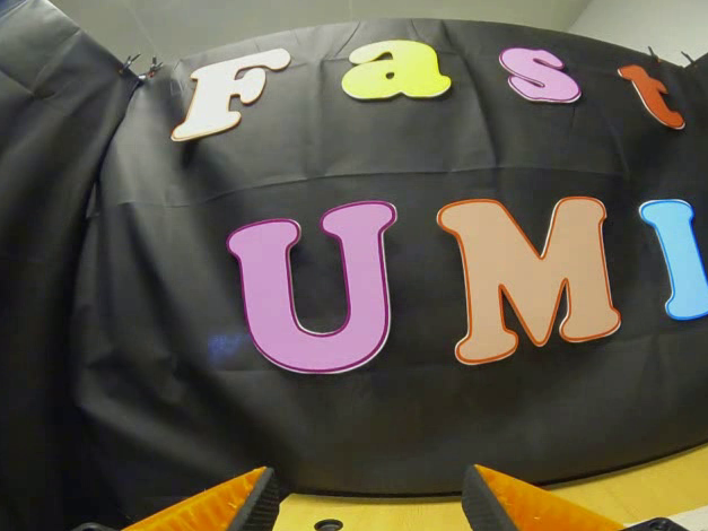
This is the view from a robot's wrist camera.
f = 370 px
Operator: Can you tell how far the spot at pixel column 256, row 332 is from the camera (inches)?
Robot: Close to 25.0 in.
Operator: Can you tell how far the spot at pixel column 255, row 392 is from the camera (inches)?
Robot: Close to 24.6 in.
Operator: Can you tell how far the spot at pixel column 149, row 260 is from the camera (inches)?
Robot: Close to 26.7 in.
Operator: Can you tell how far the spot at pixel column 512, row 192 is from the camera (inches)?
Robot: Close to 24.9 in.
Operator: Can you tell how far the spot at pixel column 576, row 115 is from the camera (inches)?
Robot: Close to 26.0 in.
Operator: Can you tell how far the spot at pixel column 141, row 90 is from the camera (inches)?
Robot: Close to 30.4 in.
